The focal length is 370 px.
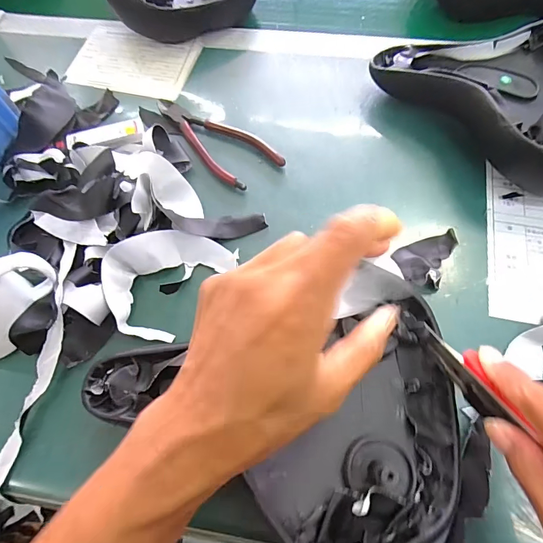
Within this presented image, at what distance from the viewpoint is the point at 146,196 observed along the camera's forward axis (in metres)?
0.345

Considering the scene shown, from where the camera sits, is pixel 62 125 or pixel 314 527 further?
pixel 62 125

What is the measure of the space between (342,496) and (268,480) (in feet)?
0.141

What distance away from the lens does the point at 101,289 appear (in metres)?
0.310

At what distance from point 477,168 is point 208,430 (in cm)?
36.5

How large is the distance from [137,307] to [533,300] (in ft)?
1.120

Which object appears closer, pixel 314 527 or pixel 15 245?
pixel 314 527

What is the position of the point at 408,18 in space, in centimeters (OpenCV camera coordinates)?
(19.4, -35.9, 53.1)

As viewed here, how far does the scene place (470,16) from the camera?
0.507 meters

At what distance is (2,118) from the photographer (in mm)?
390

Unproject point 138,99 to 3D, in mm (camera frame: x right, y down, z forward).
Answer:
(-155, -200, 436)

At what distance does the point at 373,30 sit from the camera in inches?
21.63

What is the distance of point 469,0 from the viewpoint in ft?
1.621

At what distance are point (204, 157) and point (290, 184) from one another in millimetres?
95

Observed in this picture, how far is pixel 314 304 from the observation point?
14.6 cm

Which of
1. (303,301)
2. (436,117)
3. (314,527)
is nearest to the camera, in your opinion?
(303,301)

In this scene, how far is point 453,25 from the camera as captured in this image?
0.521m

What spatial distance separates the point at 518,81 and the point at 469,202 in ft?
0.423

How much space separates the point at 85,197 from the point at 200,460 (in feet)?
0.906

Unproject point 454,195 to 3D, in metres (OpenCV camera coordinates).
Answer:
(0.178, -0.074, 0.365)

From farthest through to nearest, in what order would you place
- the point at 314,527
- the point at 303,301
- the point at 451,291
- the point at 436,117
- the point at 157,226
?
the point at 436,117 → the point at 157,226 → the point at 451,291 → the point at 314,527 → the point at 303,301

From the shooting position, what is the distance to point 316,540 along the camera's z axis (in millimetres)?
202

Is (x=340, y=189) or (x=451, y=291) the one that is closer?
(x=451, y=291)
